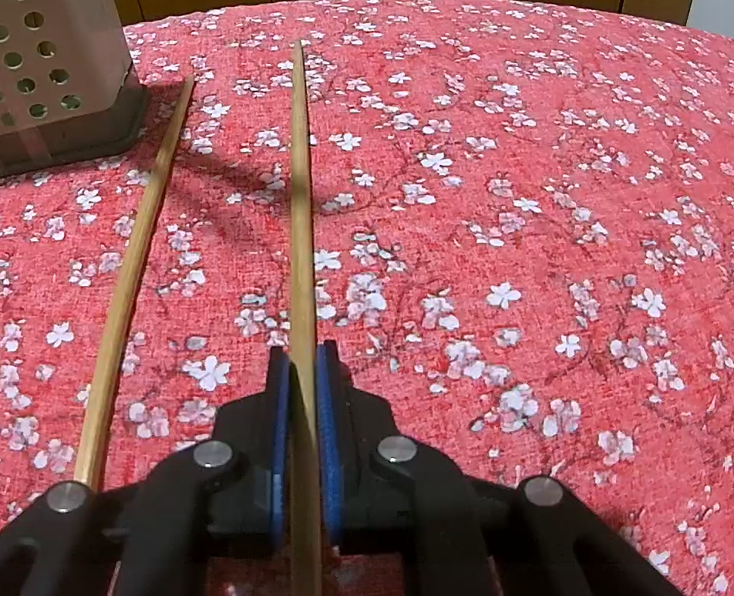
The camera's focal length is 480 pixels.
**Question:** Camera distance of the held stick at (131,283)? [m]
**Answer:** 0.145 meters

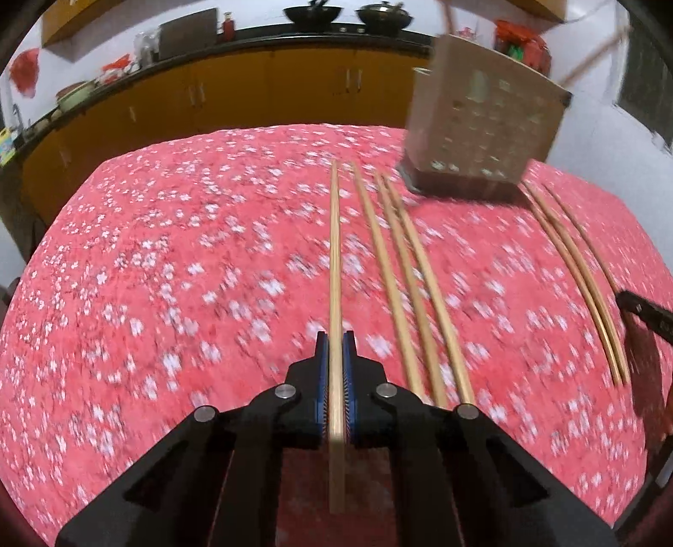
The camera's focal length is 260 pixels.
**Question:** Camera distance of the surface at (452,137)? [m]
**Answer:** 0.175 meters

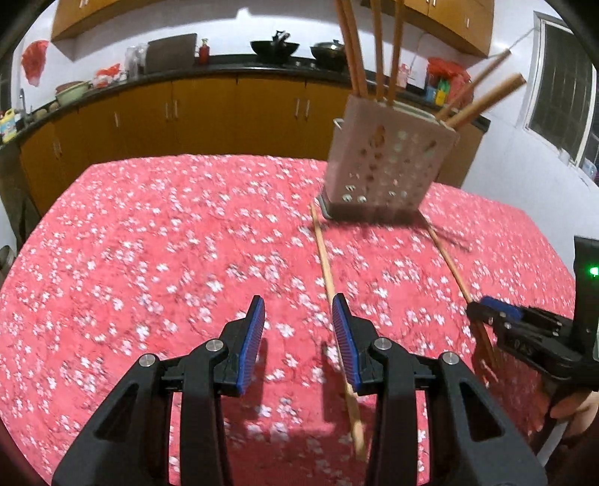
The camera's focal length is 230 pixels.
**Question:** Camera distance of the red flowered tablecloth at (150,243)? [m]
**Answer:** 0.202 meters

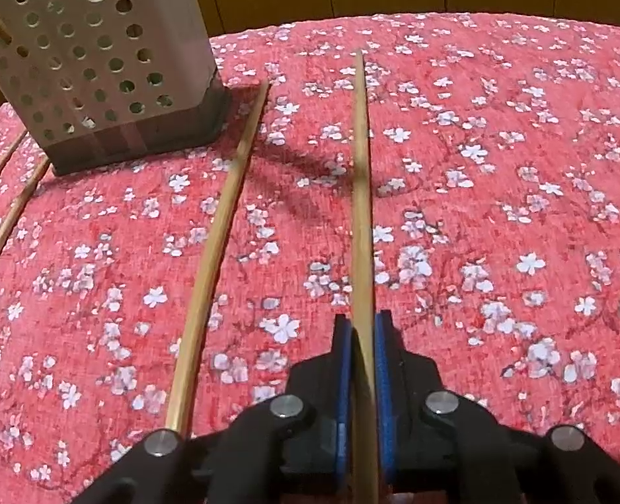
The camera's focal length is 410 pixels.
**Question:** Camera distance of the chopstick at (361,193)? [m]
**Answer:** 0.167 meters

